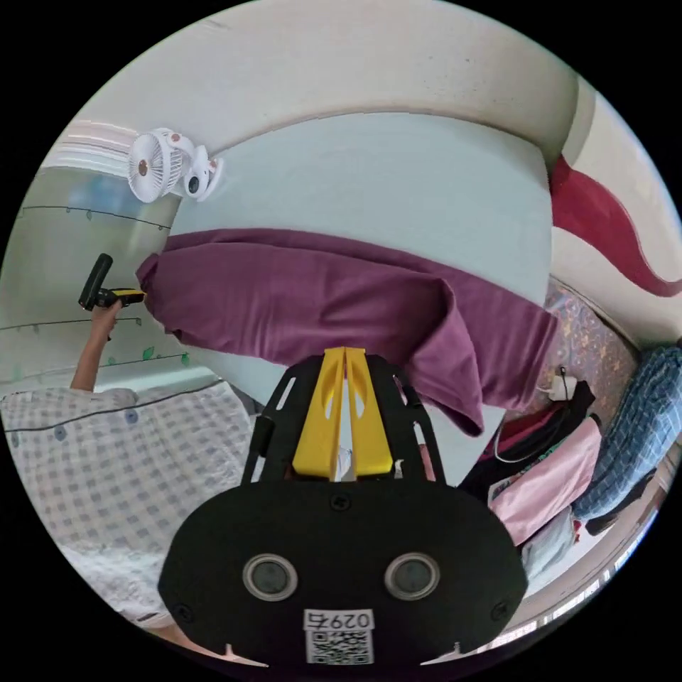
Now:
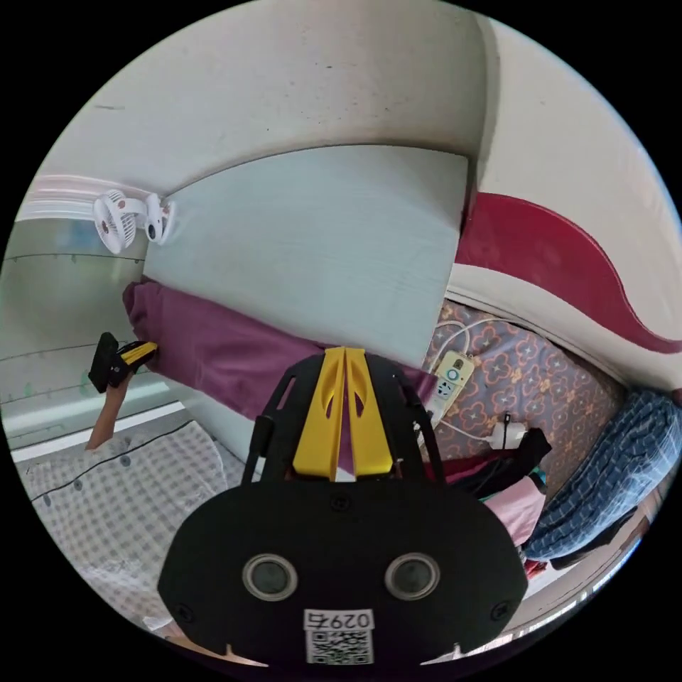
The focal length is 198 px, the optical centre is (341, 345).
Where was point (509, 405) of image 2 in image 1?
[563, 358]
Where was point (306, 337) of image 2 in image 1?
[451, 265]
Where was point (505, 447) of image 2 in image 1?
[566, 396]
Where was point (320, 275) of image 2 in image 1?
[459, 210]
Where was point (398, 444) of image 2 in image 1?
on the gripper
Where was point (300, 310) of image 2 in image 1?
[443, 240]
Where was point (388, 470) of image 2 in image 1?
on the gripper
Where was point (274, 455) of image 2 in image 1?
on the gripper
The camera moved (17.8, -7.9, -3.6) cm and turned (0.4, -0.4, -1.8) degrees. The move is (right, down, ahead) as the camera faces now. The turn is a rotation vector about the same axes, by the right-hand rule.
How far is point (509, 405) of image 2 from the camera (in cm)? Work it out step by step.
Same point in image 1: (563, 358)
Lens distortion: too large to triangulate
Depth by eye: about 32.1 cm
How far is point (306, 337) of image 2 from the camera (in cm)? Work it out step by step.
Same point in image 1: (451, 265)
Lens distortion: too large to triangulate
Depth by eye: about 23.8 cm
